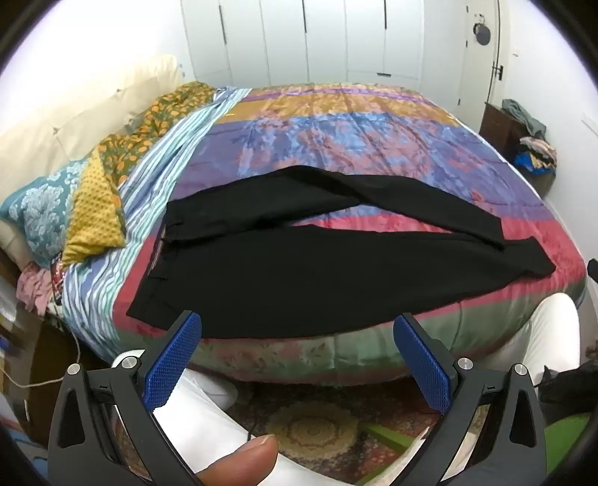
the point at <403, 65> z-depth (millimeters)	1516
the point at <203, 366> z-depth (millimeters)	329
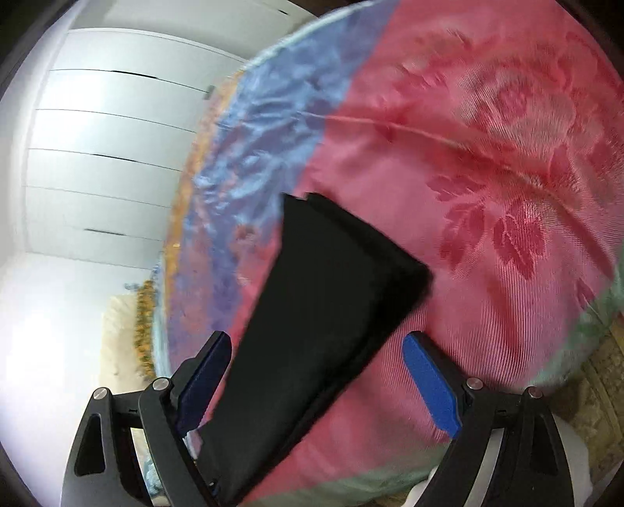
the point at <333, 100> z-depth (millimeters)	163
the point at <181, 352> z-depth (millimeters)	639
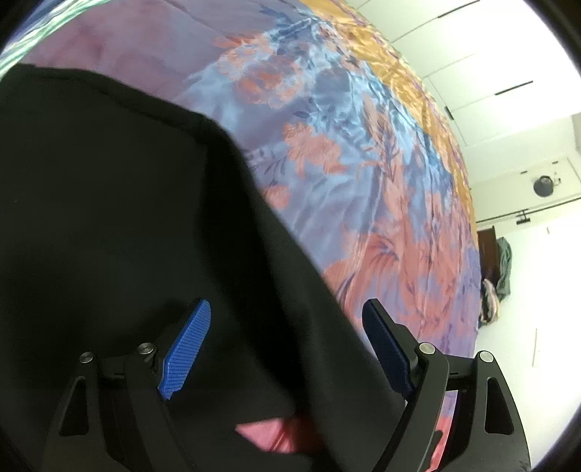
the point at <274, 393> z-depth (millimeters)	134
the point at <471, 330> z-depth (millimeters)	506
